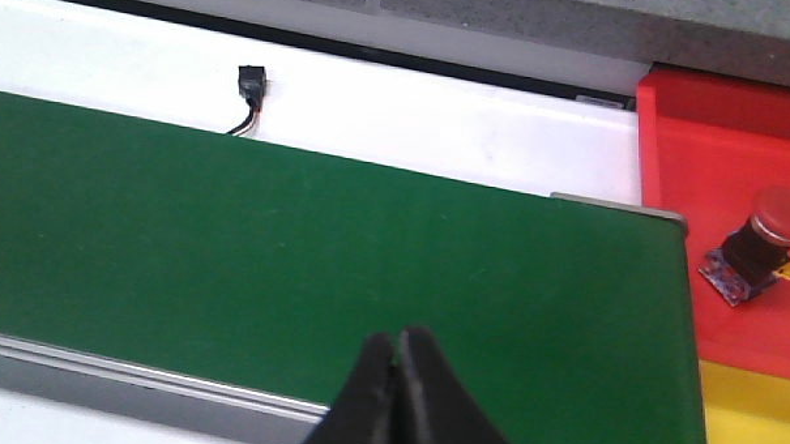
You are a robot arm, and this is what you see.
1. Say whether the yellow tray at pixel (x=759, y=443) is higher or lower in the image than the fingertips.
lower
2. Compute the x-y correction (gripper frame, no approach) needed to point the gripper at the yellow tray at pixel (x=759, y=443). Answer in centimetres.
right by 19.5 centimetres, then down by 17.6 centimetres
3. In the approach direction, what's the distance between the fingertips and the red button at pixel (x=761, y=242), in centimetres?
24.8 centimetres
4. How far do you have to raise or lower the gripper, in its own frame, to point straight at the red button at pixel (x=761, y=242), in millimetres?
down by 81 millimetres
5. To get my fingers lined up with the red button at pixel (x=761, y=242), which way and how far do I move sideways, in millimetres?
right by 208 millimetres
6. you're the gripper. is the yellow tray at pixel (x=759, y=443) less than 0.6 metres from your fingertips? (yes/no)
yes
